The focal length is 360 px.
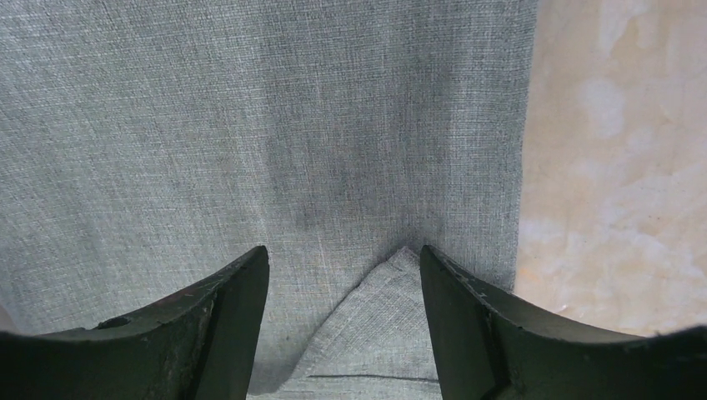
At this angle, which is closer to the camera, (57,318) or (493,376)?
(493,376)

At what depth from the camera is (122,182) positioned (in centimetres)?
16.6

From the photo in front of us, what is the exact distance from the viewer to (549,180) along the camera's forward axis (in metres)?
0.15

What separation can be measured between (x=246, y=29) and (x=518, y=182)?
0.410 feet

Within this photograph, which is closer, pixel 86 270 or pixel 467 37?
pixel 467 37

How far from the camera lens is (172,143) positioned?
0.512ft

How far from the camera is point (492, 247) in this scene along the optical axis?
16.7 centimetres

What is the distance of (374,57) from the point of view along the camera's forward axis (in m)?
0.14

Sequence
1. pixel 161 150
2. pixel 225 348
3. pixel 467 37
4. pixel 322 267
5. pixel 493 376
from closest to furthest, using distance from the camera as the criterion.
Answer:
pixel 493 376 < pixel 225 348 < pixel 467 37 < pixel 161 150 < pixel 322 267

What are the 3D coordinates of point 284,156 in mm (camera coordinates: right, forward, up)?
(-30, 155, 20)

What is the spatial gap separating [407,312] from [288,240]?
0.07 metres

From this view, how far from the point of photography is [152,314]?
77mm

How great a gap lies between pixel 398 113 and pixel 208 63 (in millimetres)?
77

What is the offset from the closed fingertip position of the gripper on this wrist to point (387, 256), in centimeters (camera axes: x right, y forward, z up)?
(2.0, 2.5, -0.5)

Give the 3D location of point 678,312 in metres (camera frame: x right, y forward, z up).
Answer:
(0.160, 0.176, -0.055)

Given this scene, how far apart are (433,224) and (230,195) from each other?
0.09 m

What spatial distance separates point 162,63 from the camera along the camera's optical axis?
142mm

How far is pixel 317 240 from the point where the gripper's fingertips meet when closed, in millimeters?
27

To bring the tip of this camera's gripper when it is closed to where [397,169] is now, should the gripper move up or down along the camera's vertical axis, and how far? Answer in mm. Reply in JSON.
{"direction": "up", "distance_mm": 34}

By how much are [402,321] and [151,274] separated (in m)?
0.14

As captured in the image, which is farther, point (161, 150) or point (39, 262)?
point (39, 262)

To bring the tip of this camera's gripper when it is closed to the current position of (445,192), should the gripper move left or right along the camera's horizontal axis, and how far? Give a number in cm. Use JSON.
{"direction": "right", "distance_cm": 4.4}

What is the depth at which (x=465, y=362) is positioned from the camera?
90 millimetres

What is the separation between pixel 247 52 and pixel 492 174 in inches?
4.34

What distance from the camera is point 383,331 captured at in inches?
7.66

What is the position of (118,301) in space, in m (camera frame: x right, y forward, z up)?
(-0.131, 0.199, -0.055)

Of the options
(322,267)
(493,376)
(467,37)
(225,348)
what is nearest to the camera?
(493,376)
